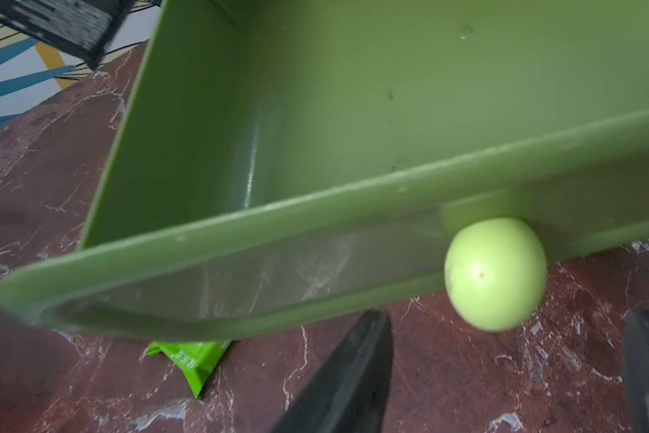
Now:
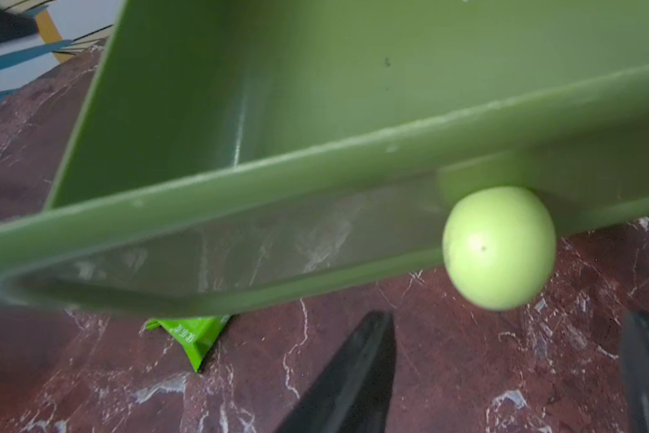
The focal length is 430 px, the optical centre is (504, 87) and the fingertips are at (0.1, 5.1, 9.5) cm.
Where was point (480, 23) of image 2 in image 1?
[478, 61]
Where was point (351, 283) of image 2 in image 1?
[352, 309]
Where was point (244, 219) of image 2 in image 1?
[261, 248]
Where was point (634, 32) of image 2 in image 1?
[619, 71]
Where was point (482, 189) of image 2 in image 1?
[481, 220]
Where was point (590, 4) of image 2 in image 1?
[579, 44]
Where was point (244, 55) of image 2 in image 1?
[258, 92]
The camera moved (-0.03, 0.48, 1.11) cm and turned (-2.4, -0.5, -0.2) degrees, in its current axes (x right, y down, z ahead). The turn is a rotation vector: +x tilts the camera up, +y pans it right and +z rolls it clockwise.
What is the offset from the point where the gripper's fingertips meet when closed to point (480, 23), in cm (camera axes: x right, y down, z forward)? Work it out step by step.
In image 1: (478, 61)
Lens distortion: small, but non-square pixels can throw off triangulation
Depth by eye ≈ 15.2 cm
Right of the camera ≈ -0.9 cm
Down from the camera ≈ -2.1 cm
From the fingertips = (right, down, depth) - fingertips = (-0.9, -2.1, 15.2) - (0.1, 5.1, 9.5) = (-1.0, -7.2, 5.7) cm
Is that point where the fingertips would close? no
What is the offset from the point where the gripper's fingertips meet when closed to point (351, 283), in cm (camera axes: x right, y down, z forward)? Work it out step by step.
In image 1: (352, 309)
Lens distortion: small
Corrected for the turn = (352, 309) rotated by (2.4, 0.5, 0.2) degrees = (359, 286)
Disparity in x = 359 - 351 = 8 px, too small to triangulate
Depth by eye ≈ 11.6 cm
Right of the camera ≈ -4.2 cm
Down from the camera ≈ 4.9 cm
From the fingertips = (right, down, depth) - fingertips = (-4.2, 4.9, 11.6) - (0.1, 5.1, 9.5) = (-4.3, -0.2, 2.1) cm
Is that point where the fingertips would close? no
